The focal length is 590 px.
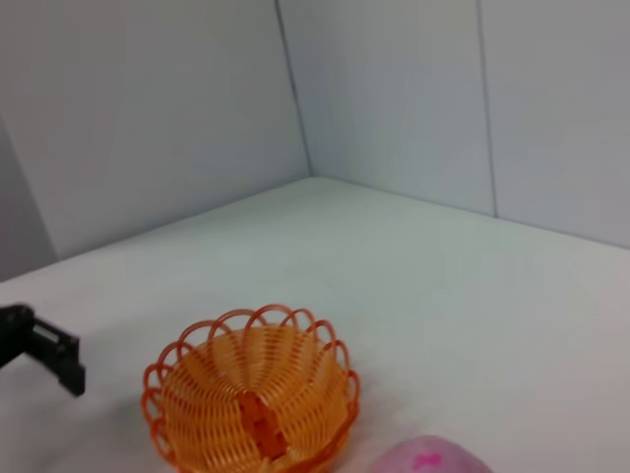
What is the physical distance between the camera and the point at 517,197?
609mm

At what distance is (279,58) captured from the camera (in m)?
0.908

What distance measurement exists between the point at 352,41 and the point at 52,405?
1.769 ft

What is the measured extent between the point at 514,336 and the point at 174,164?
589mm

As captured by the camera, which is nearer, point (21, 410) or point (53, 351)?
point (53, 351)

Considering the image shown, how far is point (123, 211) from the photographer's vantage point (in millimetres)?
846

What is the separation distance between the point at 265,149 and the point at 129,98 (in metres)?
0.213

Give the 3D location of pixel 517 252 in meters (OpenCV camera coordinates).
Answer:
(0.182, 0.014, 0.555)

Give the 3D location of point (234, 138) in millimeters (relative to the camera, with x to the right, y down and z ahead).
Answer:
(-131, -150, 901)

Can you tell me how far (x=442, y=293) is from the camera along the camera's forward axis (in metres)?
0.509

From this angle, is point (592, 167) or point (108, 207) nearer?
point (592, 167)

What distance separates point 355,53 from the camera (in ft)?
2.496

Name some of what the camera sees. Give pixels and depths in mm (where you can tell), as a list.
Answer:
- basket (252, 394): 402 mm
- peach (428, 460)

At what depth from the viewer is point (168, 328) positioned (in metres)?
0.548

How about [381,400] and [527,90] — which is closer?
[381,400]

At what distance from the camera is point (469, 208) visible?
2.228 ft

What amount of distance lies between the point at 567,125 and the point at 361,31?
307 mm

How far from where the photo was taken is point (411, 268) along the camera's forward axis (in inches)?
22.28
